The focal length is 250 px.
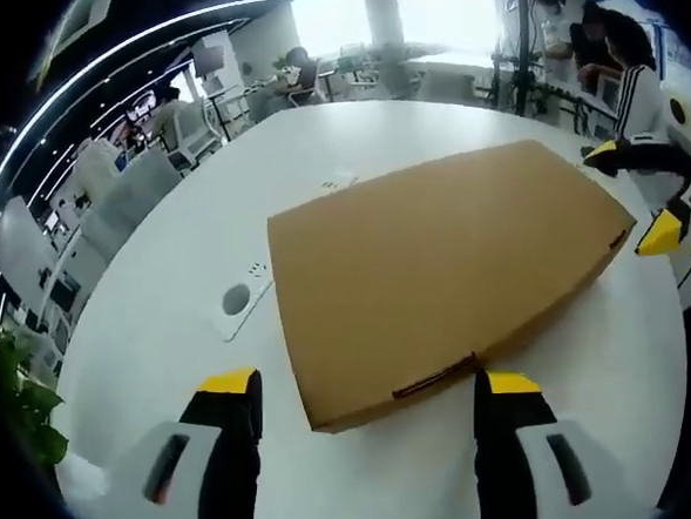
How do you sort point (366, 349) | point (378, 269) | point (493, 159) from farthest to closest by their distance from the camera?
point (493, 159)
point (378, 269)
point (366, 349)

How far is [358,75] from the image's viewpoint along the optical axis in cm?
343.9

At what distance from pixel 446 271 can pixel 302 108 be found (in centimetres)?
90.9

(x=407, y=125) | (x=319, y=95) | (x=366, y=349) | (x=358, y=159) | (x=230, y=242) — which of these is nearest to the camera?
(x=366, y=349)

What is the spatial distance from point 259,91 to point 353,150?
3017mm

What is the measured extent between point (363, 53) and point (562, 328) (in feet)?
15.155

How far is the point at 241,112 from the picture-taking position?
3.214 m

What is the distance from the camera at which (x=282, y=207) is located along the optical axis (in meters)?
0.370

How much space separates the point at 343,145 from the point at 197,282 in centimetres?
37.0

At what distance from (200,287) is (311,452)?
10.14 inches

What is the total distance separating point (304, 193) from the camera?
381mm

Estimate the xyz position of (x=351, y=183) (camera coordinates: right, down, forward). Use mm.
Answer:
(8, -115, 367)

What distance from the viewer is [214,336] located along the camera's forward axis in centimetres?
24.8

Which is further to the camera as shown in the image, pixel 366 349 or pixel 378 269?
pixel 378 269

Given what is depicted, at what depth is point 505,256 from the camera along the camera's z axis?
0.406 feet

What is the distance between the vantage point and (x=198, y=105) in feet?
5.736

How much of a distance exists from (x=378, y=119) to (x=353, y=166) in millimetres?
245

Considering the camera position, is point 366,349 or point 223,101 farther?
point 223,101

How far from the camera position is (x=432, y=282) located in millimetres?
126

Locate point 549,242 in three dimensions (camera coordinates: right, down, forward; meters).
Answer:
(0.131, -0.012, 0.120)

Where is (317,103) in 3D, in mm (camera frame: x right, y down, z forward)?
(-359, -1808, 2485)

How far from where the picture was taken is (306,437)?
0.536 feet

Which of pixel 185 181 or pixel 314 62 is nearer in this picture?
pixel 185 181
